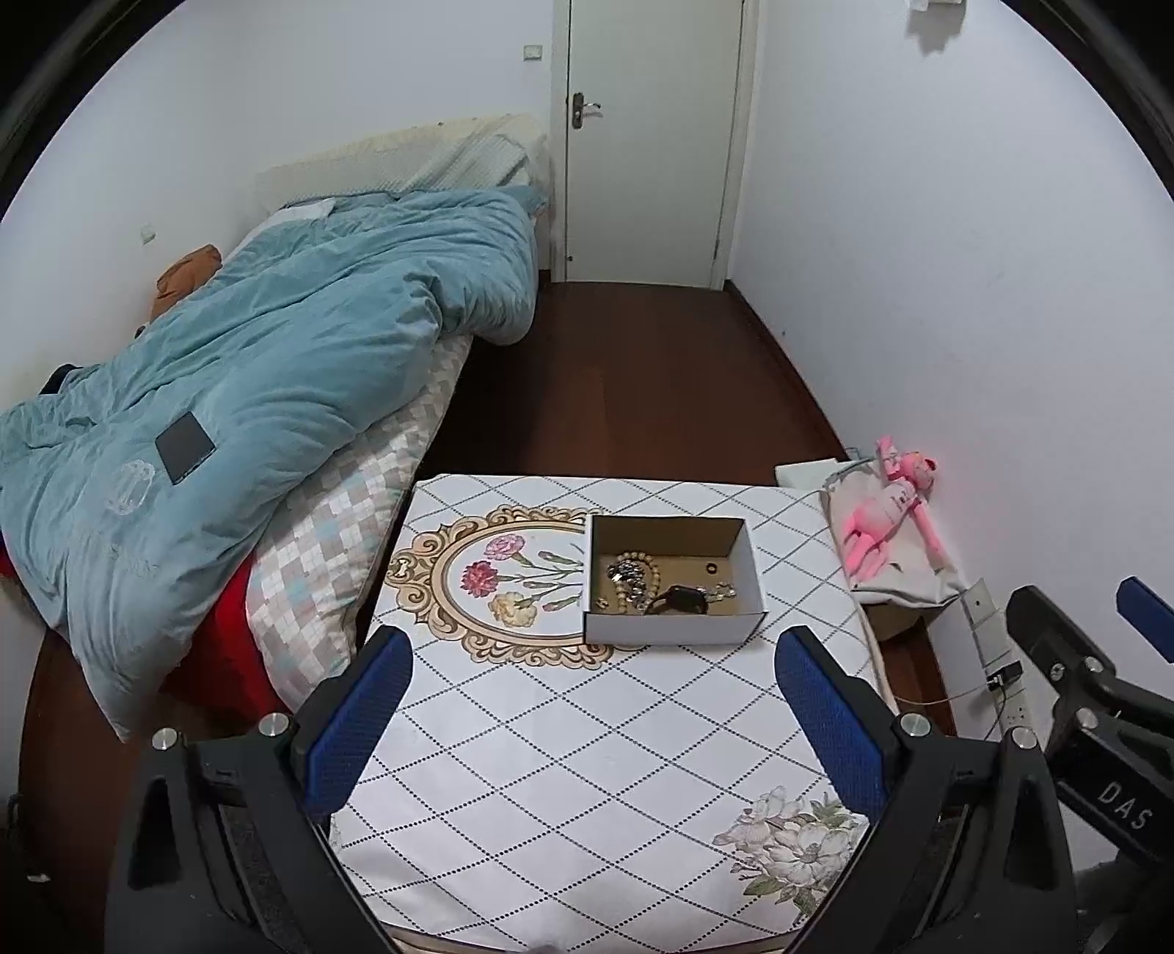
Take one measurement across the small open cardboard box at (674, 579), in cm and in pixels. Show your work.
Real size ≈ 14.0 cm
Edges: (674, 645), (675, 515)
Apparent size = √((675 − 674)² + (645 − 515)²) = 130 px
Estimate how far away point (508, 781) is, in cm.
35.1
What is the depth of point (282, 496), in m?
0.482
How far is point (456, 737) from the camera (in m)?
0.376
